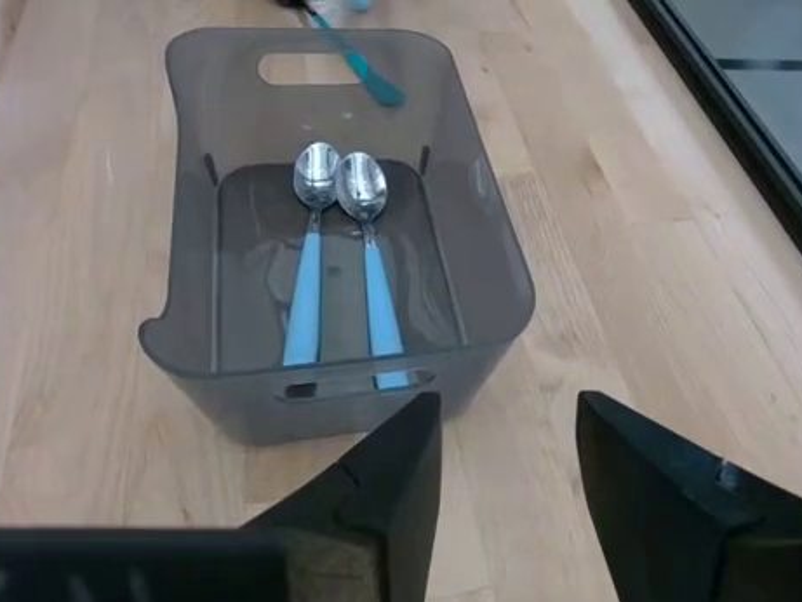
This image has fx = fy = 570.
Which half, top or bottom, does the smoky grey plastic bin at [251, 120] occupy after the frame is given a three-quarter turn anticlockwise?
top
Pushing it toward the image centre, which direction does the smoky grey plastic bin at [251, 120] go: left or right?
right
